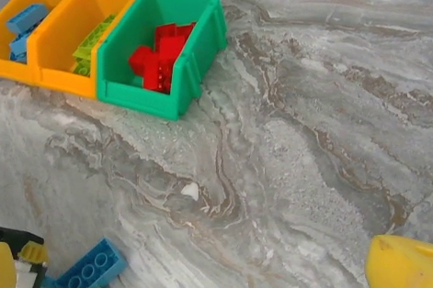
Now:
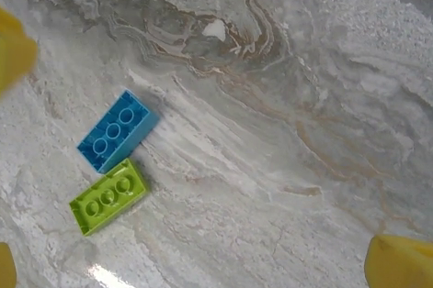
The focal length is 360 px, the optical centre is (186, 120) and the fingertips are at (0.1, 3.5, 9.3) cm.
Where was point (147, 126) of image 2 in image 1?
[116, 270]
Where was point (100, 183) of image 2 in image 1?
out of view
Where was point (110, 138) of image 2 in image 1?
[84, 278]
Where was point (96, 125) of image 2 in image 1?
[76, 264]
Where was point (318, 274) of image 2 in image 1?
out of view
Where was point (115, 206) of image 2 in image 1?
out of view
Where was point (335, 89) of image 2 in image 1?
[278, 250]
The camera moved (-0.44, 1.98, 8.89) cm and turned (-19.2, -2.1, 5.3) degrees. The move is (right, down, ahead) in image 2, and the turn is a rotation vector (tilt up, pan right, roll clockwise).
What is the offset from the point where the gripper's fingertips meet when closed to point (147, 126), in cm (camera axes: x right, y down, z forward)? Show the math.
Match in image 1: (116, 270)
Lens distortion: too large to triangulate
Depth ≈ 28.9 cm
Right of the camera = (x − centre x) × depth ÷ focal length = (147 − 186) × 28.9 ÷ 360 = -3.1 cm
Down from the camera = (y − centre y) × depth ÷ focal length = (126 − 120) × 28.9 ÷ 360 = 0.5 cm
Offset = (right, down, depth) − fingertips = (-3.1, 0.5, 28.9) − (0.1, 3.5, 9.3) = (-3.2, -3.0, 19.6) cm
Would closing now pinch that exact spot? no
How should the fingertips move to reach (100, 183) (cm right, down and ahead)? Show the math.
Match in image 1: out of view, so can't triangulate
Depth ≈ 29.1 cm
Right of the camera = (x − centre x) × depth ÷ focal length = (100 − 186) × 29.1 ÷ 360 = -7.0 cm
Down from the camera = (y − centre y) × depth ÷ focal length = (183 − 120) × 29.1 ÷ 360 = 5.1 cm
Offset = (right, down, depth) − fingertips = (-7.0, 5.1, 29.1) − (0.1, 3.5, 9.3) = (-7.1, 1.6, 19.8) cm
Would closing now pinch that exact spot? no
